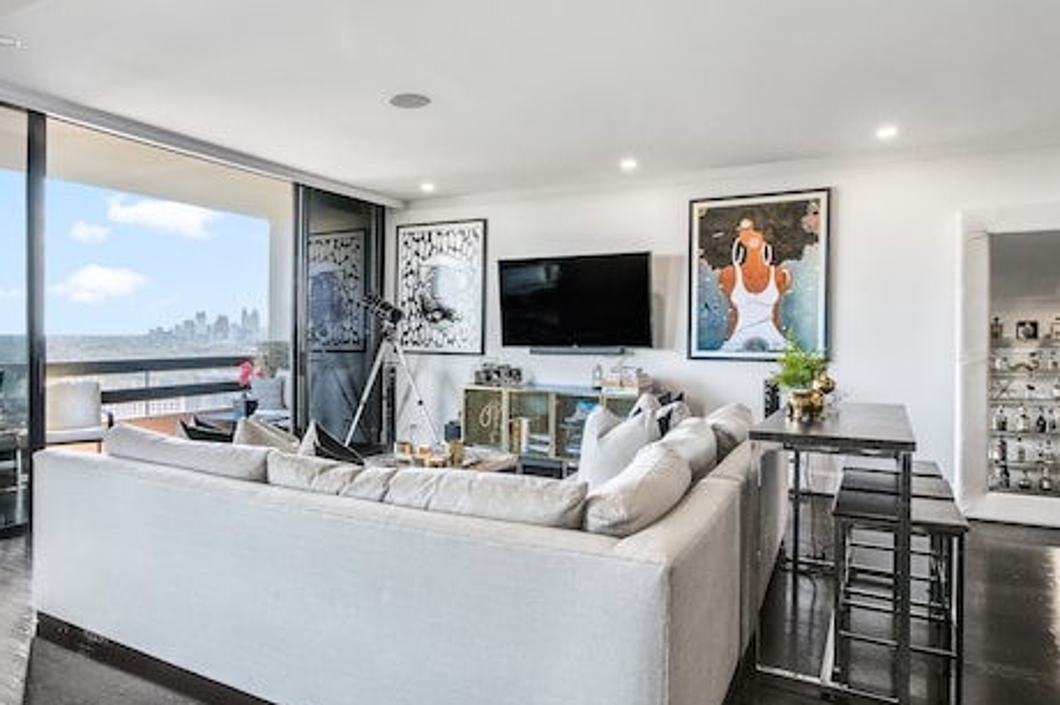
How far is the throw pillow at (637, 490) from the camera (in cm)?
193.7
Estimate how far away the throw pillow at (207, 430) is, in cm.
340.2
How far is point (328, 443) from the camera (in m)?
2.971
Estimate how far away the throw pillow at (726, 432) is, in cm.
307.1
